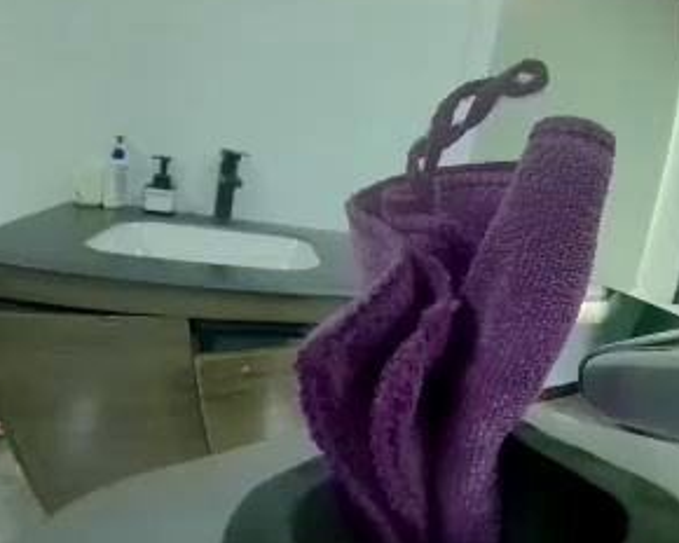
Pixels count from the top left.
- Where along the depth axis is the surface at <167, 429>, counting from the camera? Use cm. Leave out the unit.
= 64.4
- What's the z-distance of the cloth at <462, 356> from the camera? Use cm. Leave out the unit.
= 7.8
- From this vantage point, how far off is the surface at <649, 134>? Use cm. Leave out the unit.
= 141.4
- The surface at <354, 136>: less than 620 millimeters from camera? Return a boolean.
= false
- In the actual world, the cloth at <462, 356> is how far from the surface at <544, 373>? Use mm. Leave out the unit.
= 20
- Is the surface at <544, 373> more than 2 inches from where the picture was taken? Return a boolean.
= true
